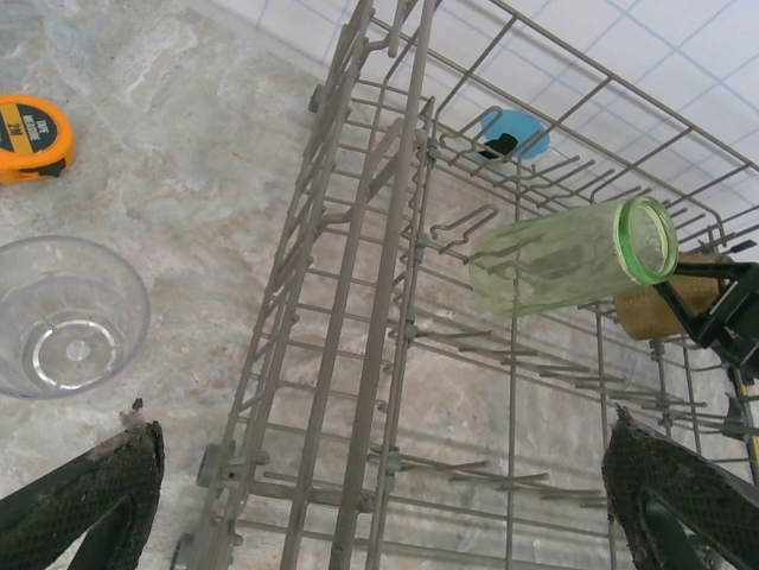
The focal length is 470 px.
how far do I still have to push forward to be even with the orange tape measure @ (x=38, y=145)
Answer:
0.255 meters
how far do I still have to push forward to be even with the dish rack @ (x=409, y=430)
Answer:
0.216 meters
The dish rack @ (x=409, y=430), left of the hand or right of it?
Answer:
Right
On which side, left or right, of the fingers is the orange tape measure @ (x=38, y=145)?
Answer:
Left
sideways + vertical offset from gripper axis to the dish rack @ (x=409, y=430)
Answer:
0.024 meters to the right, 0.208 meters down
